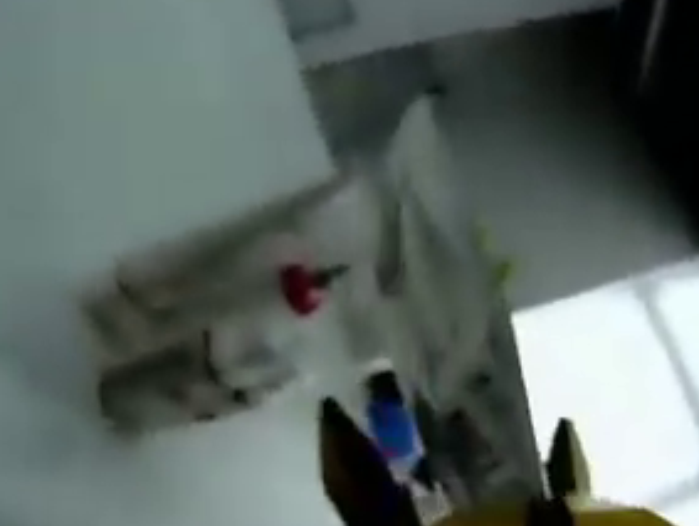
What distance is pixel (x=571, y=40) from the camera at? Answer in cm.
328.6
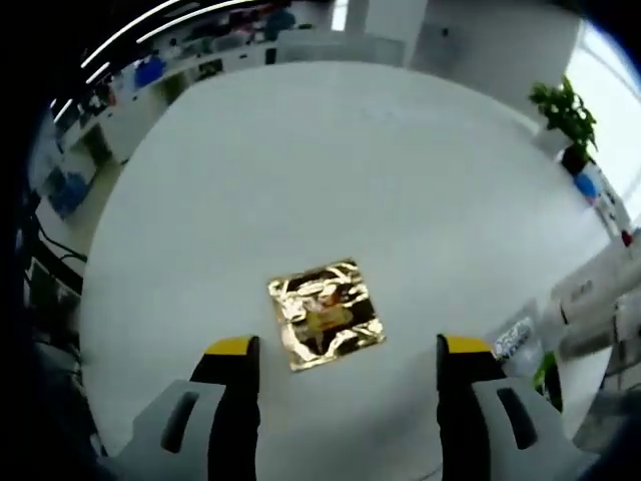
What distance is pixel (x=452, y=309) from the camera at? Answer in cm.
14.1
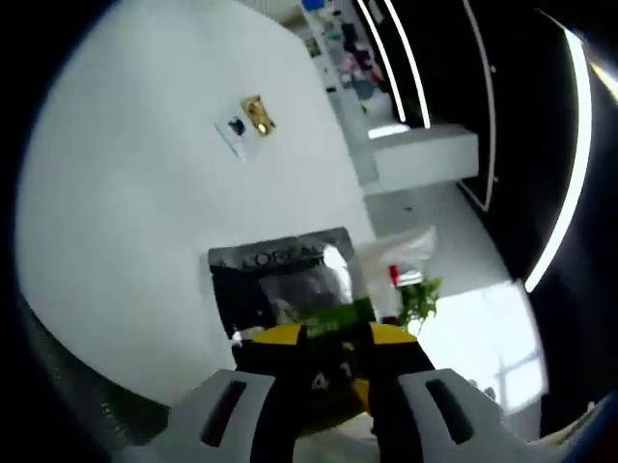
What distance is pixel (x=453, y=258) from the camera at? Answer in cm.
238.4
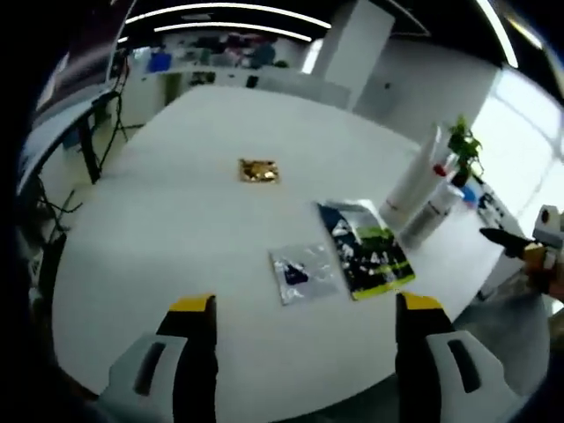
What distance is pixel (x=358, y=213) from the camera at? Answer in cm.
28.2
